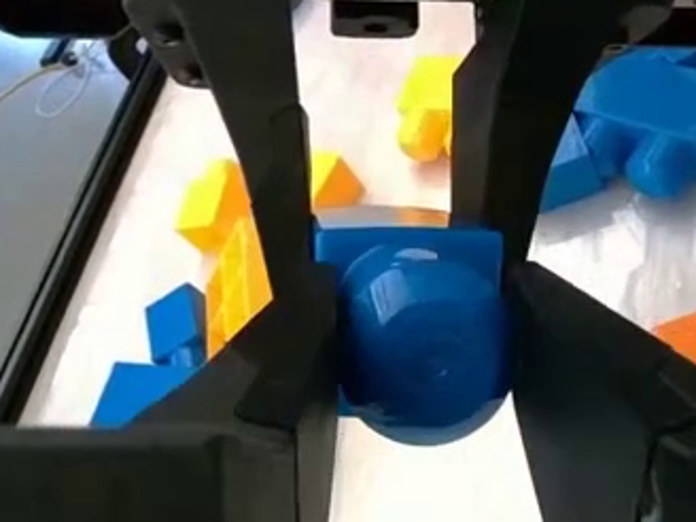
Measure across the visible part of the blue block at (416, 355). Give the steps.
Physical size ≈ 3.0 cm
Edges: (408, 227), (422, 443)
Size in the image = √((422 - 408)² + (443 - 227)²) = 216 px
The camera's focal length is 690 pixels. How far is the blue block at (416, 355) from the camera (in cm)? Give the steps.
Depth = focal length × physical size / size in the image = 690 × 3.0 / 216 = 9.6 cm
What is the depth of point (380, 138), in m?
0.43
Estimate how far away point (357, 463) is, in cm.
31.7
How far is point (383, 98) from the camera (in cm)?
45.2
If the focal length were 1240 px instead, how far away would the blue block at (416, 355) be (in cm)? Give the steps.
Depth = focal length × physical size / size in the image = 1240 × 3.0 / 216 = 17.2 cm
